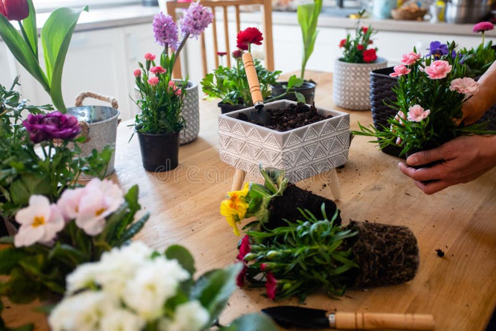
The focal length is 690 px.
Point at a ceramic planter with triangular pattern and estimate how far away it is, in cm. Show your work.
Position in the image: (286, 144)
Endpoints: (220, 142), (349, 145)
Apparent span = √((349 − 220)² + (145 − 142)²) = 129 px
Real span ≈ 21.4 cm
Distance from the camera = focal length × real span ÷ apparent span = 690 × 21.4 ÷ 129 = 114.5 cm
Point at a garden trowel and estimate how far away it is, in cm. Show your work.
Position in the image: (255, 90)
Endpoints: (246, 52), (264, 124)
Apparent span = √((264 − 246)² + (124 − 52)²) = 74 px
Real span ≈ 13.3 cm
Distance from the camera = focal length × real span ÷ apparent span = 690 × 13.3 ÷ 74 = 124.0 cm
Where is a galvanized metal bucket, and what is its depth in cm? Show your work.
Position in the image: (97, 126)
Endpoints: (92, 92), (105, 175)
Apparent span = √((105 − 92)² + (175 − 92)²) = 84 px
Real span ≈ 15.6 cm
Distance from the camera = focal length × real span ÷ apparent span = 690 × 15.6 ÷ 84 = 128.1 cm
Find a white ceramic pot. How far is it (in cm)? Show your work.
Position in the image: (354, 83)
Endpoints: (341, 106), (379, 57)
Apparent span = √((379 − 341)² + (106 − 57)²) = 62 px
Real span ≈ 14.6 cm
Distance from the camera = focal length × real span ÷ apparent span = 690 × 14.6 ÷ 62 = 162.5 cm
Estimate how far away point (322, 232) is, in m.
0.979
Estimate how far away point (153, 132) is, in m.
1.297
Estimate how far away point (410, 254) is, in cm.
96.7
